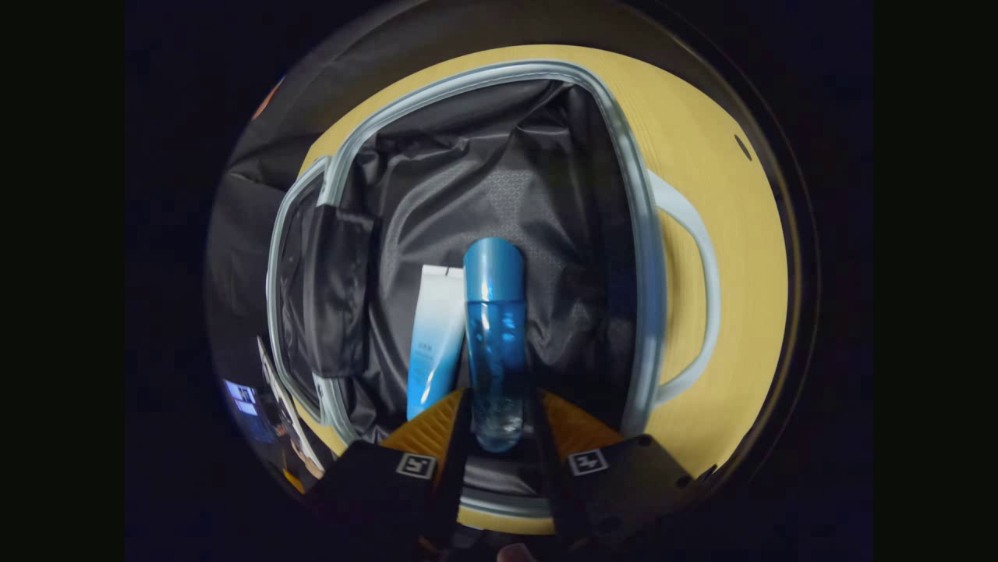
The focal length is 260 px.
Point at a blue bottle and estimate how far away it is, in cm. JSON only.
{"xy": [493, 328], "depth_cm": 13.9}
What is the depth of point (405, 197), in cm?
20.3
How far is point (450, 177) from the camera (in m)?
0.187
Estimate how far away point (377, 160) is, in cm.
20.7
